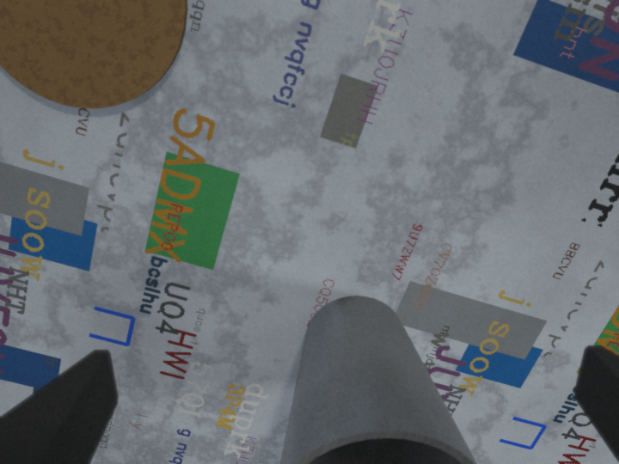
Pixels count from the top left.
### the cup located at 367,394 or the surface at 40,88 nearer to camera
The cup located at 367,394

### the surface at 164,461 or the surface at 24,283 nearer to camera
The surface at 24,283

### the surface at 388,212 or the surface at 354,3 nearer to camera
The surface at 354,3

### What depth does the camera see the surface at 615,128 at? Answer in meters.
0.230 meters

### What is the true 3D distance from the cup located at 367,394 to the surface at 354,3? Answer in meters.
0.155 meters

